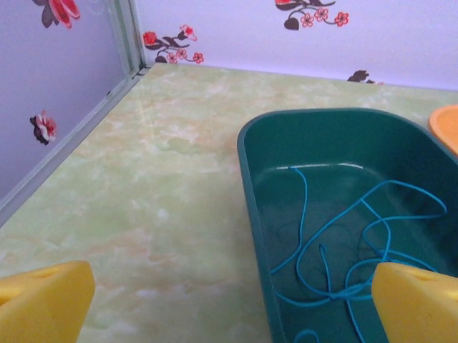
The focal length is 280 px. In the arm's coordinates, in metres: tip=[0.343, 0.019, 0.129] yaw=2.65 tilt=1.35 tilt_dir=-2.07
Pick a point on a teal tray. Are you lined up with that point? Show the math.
Teal tray: pixel (346, 149)
Spot straight below the gripper: below the image
Error right in the image ≈ 0.114 m
Error up in the image ≈ 0.173 m
Image right, in the arm's axes = (cos(yaw), sin(yaw)) = (cos(2.65), sin(2.65)) = (-0.882, 0.472)
Image up, in the arm's axes = (-sin(yaw), cos(yaw)) = (-0.472, -0.882)
Move = error right × image right + error up × image up = 0.114 × (-0.882, 0.472) + 0.173 × (-0.472, -0.882) = (-0.182, -0.099) m
New position = tip + move = (0.343, 0.019) + (-0.182, -0.099) = (0.161, -0.080) m
Distance to move = √((-0.182)² + (-0.099)²) = 0.207 m
Lined up (within 0.02 m)? 0.207 ≥ 0.02, so no
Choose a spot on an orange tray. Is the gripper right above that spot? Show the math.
Orange tray: pixel (444, 118)
Spot straight below the gripper: below the image
Error right in the image ≈ 0.202 m
Error up in the image ≈ 0.184 m
Image right, in the arm's axes = (cos(yaw), sin(yaw)) = (cos(2.65), sin(2.65)) = (-0.882, 0.472)
Image up, in the arm's axes = (-sin(yaw), cos(yaw)) = (-0.472, -0.882)
Move = error right × image right + error up × image up = 0.202 × (-0.882, 0.472) + 0.184 × (-0.472, -0.882) = (-0.265, -0.067) m
New position = tip + move = (0.343, 0.019) + (-0.265, -0.067) = (0.078, -0.048) m
Distance to move = √((-0.265)² + (-0.067)²) = 0.273 m
Lined up (within 0.02 m)? 0.273 ≥ 0.02, so no
